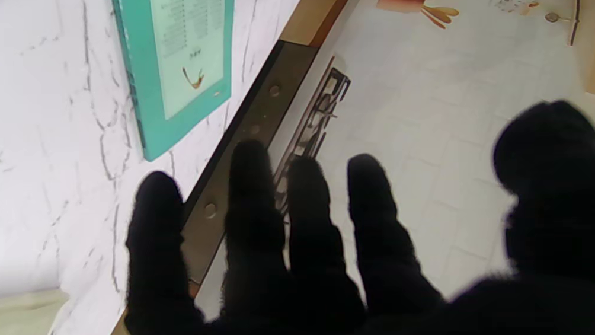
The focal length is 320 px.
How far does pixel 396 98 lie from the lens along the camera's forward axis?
27.39 inches

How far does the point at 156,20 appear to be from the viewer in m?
0.254

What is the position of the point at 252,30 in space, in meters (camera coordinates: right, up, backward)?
(-0.067, 0.202, -0.472)

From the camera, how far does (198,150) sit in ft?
1.468

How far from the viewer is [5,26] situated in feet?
0.512

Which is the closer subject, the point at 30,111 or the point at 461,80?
the point at 30,111

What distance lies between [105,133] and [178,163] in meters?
0.151

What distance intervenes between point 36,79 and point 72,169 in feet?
0.251

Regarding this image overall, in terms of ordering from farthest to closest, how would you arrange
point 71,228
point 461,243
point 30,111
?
point 461,243
point 71,228
point 30,111

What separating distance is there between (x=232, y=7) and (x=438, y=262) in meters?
0.499

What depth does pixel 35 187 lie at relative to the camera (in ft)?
0.686

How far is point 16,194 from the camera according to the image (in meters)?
0.197

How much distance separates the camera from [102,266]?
32.2 centimetres

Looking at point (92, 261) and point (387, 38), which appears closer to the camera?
point (92, 261)

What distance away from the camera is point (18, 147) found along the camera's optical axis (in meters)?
0.187

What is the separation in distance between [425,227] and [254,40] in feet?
1.394

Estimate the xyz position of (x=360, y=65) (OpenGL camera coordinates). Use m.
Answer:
(0.140, 0.228, -0.730)

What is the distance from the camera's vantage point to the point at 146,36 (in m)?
0.250

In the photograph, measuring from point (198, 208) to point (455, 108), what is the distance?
55.1cm

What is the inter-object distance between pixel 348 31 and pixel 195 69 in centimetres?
52.9

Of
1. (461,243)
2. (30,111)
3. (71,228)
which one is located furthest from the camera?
(461,243)

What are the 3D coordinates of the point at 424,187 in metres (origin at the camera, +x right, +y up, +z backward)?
(0.233, -0.037, -0.608)

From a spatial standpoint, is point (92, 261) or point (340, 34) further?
point (340, 34)
